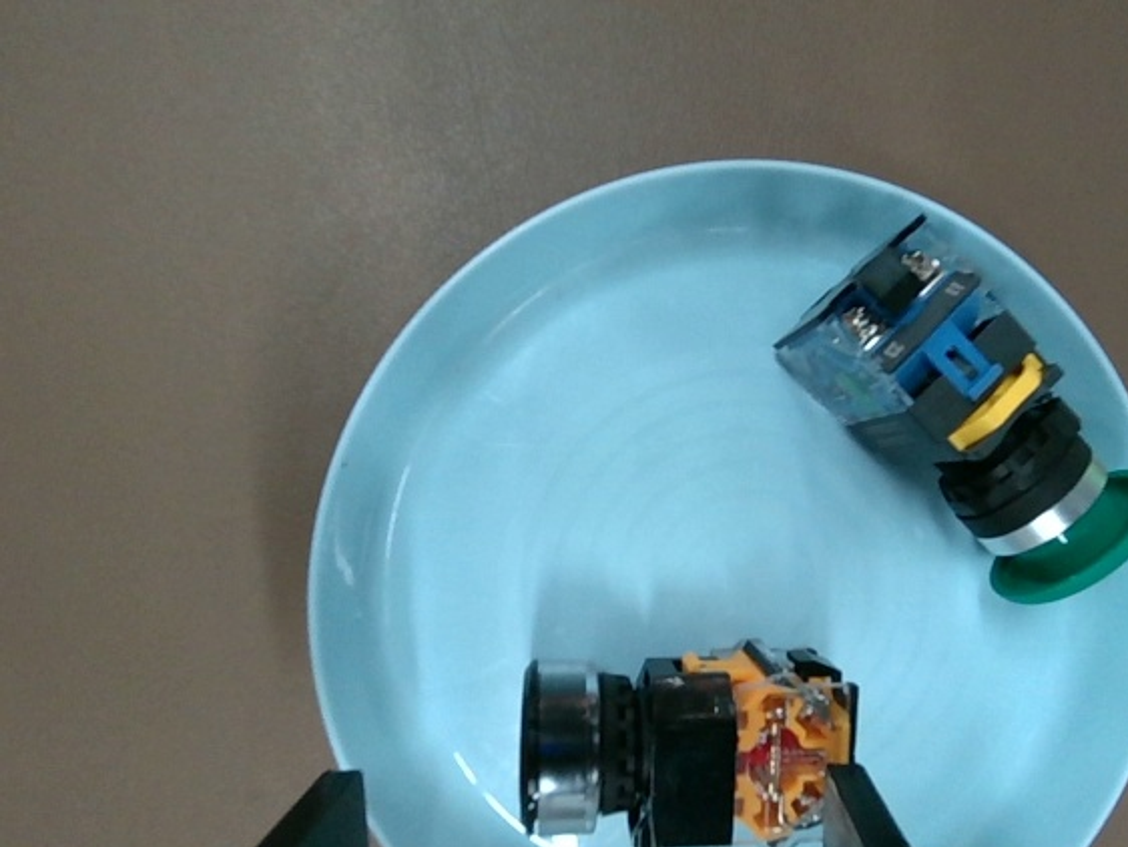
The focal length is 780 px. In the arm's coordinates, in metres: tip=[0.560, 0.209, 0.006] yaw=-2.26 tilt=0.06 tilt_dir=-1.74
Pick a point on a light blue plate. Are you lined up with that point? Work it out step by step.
Light blue plate: at (500, 500)
Spot straight below the gripper: (599, 784)
Offset right in the image ≈ -0.021 m
Offset up in the image ≈ 0.060 m
Image right, in the arm's axes = (cos(yaw), sin(yaw)) = (cos(-2.26), sin(-2.26)) = (-0.636, -0.772)
Image up, in the arm's axes = (-sin(yaw), cos(yaw)) = (0.772, -0.636)
Move = offset right × image right + offset up × image up = -0.021 × (-0.636, -0.772) + 0.060 × (0.772, -0.636) = (0.060, -0.022) m
Goal = tip + move = (0.560, 0.209) + (0.060, -0.022) = (0.620, 0.187) m
Distance to move = √(0.060² + (-0.022)²) = 0.064 m
Lined up (within 0.02 m)? 0.064 ≥ 0.02, so no
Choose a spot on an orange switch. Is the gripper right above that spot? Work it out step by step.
Orange switch: at (685, 751)
Spot straight below the gripper: (599, 784)
Offset right in the image ≈ 0.017 m
Offset up in the image ≈ 0.013 m
Image right, in the arm's axes = (cos(yaw), sin(yaw)) = (cos(-2.26), sin(-2.26)) = (-0.636, -0.772)
Image up, in the arm's axes = (-sin(yaw), cos(yaw)) = (0.772, -0.636)
Move = offset right × image right + offset up × image up = 0.017 × (-0.636, -0.772) + 0.013 × (0.772, -0.636) = (-0.001, -0.021) m
Goal = tip + move = (0.560, 0.209) + (-0.001, -0.021) = (0.559, 0.188) m
Distance to move = √((-0.001)² + (-0.021)²) = 0.021 m
Lined up (within 0.02 m)? 0.021 ≥ 0.02, so no
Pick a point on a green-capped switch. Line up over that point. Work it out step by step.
Green-capped switch: at (962, 410)
Spot straight below the gripper: (599, 784)
Offset right in the image ≈ 0.072 m
Offset up in the image ≈ 0.078 m
Image right, in the arm's axes = (cos(yaw), sin(yaw)) = (cos(-2.26), sin(-2.26)) = (-0.636, -0.772)
Image up, in the arm's axes = (-sin(yaw), cos(yaw)) = (0.772, -0.636)
Move = offset right × image right + offset up × image up = 0.072 × (-0.636, -0.772) + 0.078 × (0.772, -0.636) = (0.014, -0.105) m
Goal = tip + move = (0.560, 0.209) + (0.014, -0.105) = (0.574, 0.104) m
Distance to move = √(0.014² + (-0.105)²) = 0.106 m
Lined up already (within 0.02 m)? 0.106 ≥ 0.02, so no
